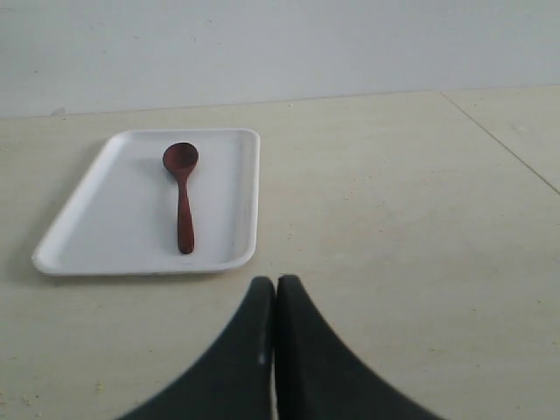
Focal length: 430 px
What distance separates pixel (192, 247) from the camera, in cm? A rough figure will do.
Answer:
approx. 40cm
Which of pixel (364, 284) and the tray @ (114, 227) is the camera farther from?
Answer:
the tray @ (114, 227)
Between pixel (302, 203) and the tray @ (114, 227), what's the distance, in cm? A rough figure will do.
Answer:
approx. 19cm
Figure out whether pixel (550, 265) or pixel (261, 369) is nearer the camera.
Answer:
pixel (261, 369)
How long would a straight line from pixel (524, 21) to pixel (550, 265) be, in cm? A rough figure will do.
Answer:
approx. 44cm
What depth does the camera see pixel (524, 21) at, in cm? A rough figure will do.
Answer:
approx. 66cm
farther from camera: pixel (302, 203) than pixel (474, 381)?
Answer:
yes
